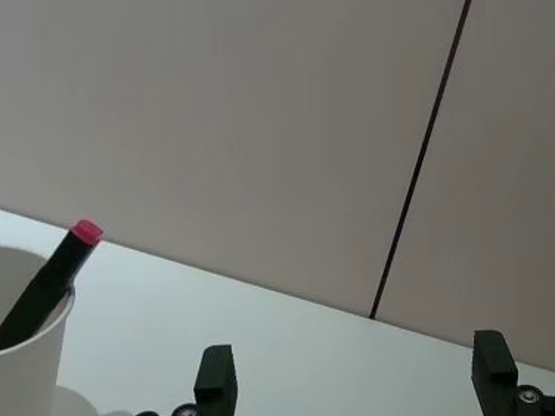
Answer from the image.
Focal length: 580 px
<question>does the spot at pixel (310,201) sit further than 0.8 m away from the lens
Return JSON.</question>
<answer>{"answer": false}</answer>
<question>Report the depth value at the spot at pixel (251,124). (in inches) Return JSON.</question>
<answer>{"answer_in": 17.3}</answer>
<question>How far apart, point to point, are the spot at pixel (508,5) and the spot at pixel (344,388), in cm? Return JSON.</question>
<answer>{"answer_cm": 28.2}</answer>
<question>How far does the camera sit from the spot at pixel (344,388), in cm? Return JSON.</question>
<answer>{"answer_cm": 41.6}</answer>
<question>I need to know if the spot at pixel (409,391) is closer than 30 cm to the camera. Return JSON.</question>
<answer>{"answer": false}</answer>
